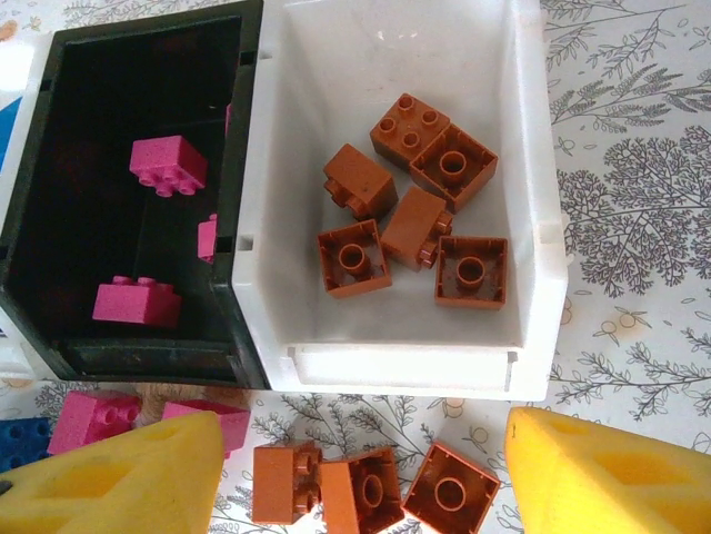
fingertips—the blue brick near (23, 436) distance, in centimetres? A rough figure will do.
25 cm
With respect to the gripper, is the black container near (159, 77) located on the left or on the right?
left
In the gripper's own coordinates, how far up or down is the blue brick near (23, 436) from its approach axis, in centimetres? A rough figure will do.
12 cm down
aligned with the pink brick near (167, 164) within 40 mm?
nope
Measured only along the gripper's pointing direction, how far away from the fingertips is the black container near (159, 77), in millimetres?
198 mm
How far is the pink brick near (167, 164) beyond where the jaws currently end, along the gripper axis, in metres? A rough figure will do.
0.18 m
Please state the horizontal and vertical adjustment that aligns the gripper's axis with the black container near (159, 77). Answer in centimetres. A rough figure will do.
11 cm left / 7 cm up
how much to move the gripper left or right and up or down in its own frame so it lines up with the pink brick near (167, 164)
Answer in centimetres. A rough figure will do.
11 cm left / 2 cm up
